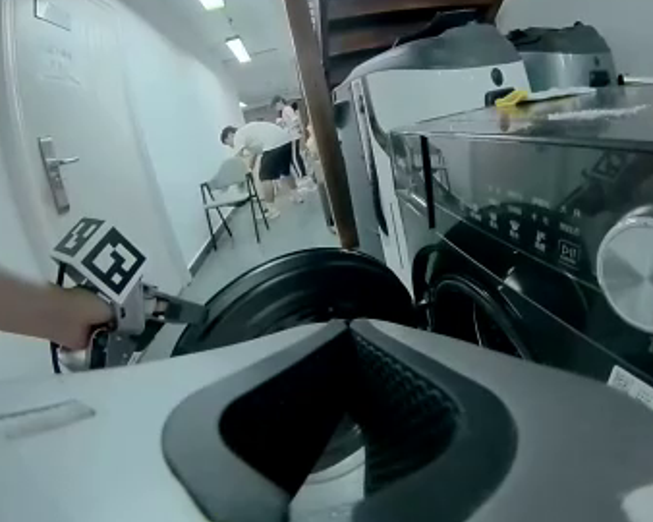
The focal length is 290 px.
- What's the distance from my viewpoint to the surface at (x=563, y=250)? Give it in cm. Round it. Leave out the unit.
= 17
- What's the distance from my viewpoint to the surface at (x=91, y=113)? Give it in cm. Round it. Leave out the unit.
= 135
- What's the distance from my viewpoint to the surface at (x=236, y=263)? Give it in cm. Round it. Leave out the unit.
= 238
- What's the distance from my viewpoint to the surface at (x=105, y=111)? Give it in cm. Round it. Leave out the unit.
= 147
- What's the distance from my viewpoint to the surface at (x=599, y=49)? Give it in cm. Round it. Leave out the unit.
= 67
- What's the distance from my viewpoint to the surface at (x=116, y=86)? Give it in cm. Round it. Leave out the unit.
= 156
